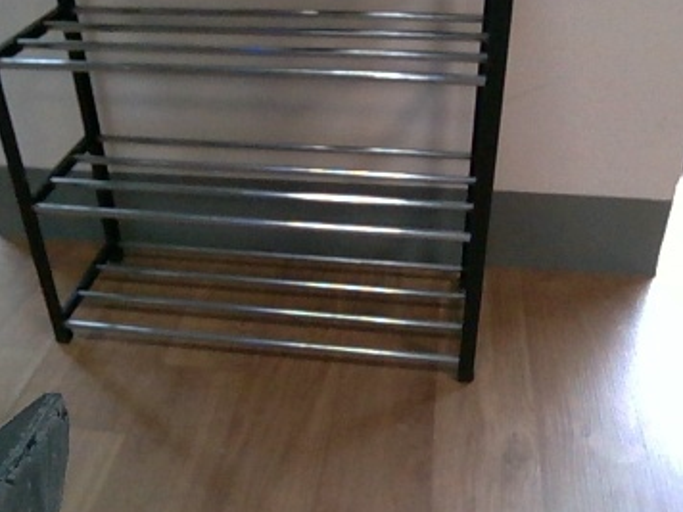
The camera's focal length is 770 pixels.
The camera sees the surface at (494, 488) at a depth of 768 millimeters.
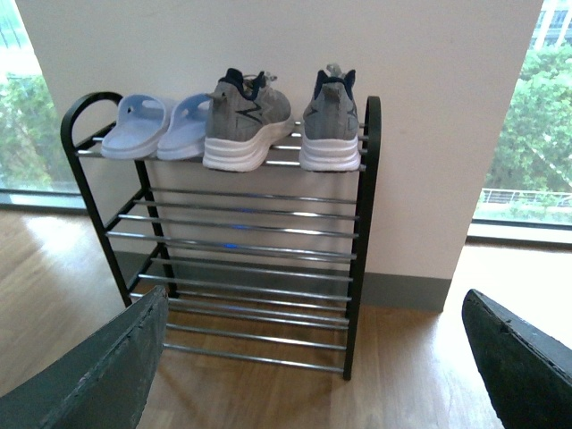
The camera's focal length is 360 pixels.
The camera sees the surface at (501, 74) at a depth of 574 millimeters.
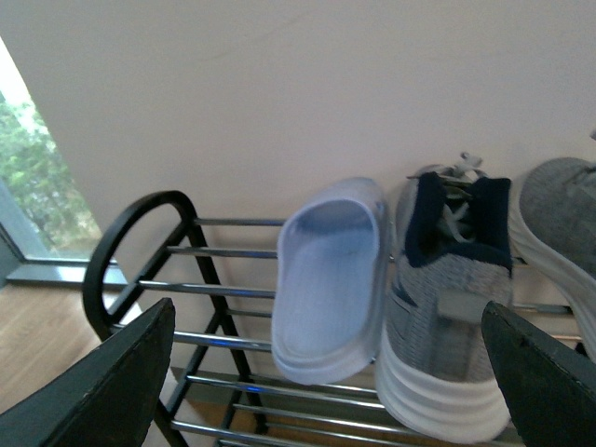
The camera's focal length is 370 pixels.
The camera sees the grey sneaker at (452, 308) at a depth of 161 millimeters.
